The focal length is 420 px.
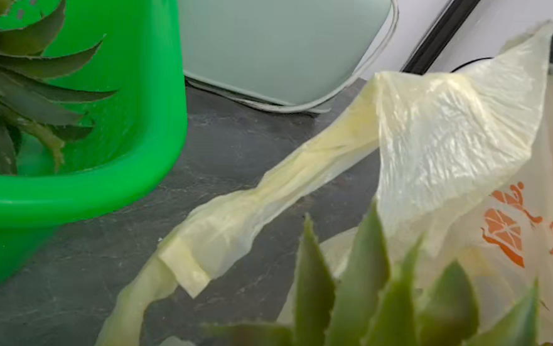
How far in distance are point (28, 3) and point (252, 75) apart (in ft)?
0.55

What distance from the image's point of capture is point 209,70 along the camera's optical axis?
39.9 cm

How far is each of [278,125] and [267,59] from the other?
2.88 inches

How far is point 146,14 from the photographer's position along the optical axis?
10.80 inches

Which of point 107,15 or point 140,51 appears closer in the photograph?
point 140,51

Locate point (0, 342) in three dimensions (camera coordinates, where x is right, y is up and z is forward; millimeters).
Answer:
(-108, -63, 221)

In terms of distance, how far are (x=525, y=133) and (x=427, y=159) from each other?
36 mm

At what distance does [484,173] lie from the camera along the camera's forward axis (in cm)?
12.9

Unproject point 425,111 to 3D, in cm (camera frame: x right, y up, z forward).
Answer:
(5.0, 1.9, 13.5)

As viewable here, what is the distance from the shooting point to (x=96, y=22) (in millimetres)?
323

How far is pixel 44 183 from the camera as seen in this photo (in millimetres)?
159

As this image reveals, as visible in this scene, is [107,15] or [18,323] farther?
[107,15]

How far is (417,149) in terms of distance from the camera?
133mm

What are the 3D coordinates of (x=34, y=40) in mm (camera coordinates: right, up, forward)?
(-111, 62, 234)

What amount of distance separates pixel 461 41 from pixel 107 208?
718mm

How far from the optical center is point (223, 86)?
1.353 ft

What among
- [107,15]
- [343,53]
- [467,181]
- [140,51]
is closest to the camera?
[467,181]

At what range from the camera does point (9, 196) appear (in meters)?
0.15

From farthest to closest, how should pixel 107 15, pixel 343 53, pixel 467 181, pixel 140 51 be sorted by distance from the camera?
pixel 343 53
pixel 107 15
pixel 140 51
pixel 467 181

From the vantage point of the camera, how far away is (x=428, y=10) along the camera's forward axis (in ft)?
2.37

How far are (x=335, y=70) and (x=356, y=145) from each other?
0.32m

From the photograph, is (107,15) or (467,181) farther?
(107,15)
